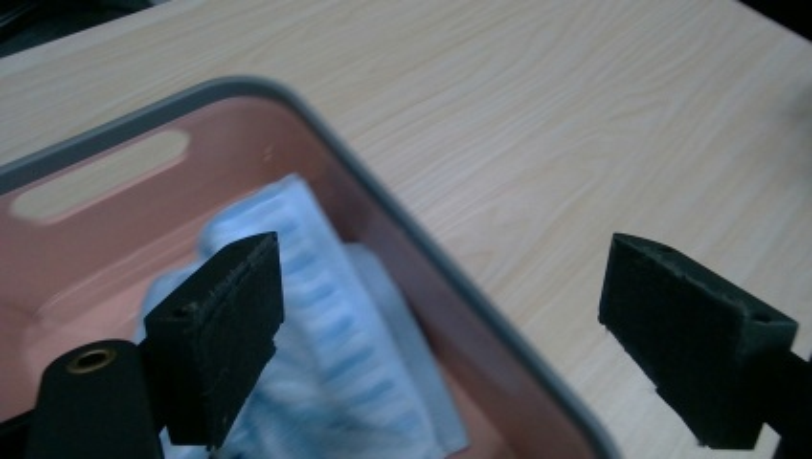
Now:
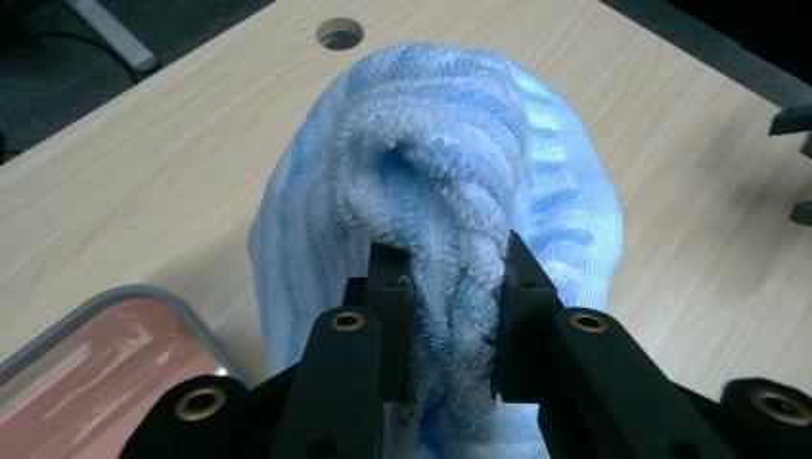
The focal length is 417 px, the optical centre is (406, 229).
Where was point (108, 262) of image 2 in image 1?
hidden
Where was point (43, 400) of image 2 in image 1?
[128, 199]
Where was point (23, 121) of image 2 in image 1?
hidden
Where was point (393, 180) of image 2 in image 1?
out of view
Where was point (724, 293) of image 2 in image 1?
out of view
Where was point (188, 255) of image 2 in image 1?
hidden
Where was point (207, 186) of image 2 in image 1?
[293, 68]
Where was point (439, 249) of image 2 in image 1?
out of view
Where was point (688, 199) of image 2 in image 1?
[775, 141]
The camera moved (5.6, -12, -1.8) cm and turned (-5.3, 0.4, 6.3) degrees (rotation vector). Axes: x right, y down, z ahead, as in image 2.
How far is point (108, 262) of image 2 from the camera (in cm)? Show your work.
In image 1: hidden, so can't triangulate
Depth ~ 32.4 cm
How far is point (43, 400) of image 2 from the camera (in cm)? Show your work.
In image 1: (128, 199)
Lens distortion: small
Corrected for the turn = (128, 199) rotated by (5.3, -0.4, -6.3) degrees = (118, 191)
Parallax in y = 191 - 400 = -209 px
Pixels from centre = 191 - 229 = -38 px
Depth = (focal length * move down - pixels from centre * move ahead) / parallax = (417 * (-12) - (-38) * (-1.8)) / (-209) = (-5004 - 68.4) / (-209) = -5072.4 / (-209) = 24.3 cm
